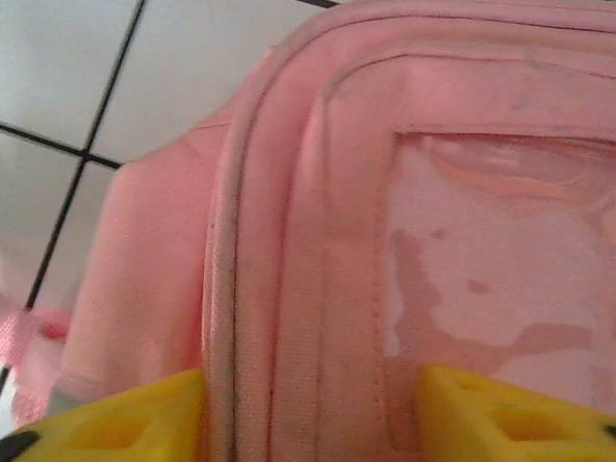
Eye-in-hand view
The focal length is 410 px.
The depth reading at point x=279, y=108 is 10.4 cm.
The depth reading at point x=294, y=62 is 10.8 cm.
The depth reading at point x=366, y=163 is 10.7 cm.
